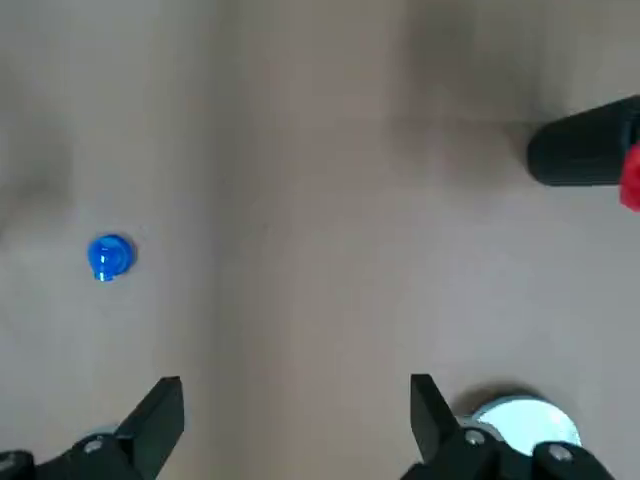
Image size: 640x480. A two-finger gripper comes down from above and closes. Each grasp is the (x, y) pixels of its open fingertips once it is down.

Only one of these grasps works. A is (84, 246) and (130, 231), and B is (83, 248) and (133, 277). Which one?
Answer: B

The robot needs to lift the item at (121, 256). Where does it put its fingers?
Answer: [[104, 229], [122, 282]]

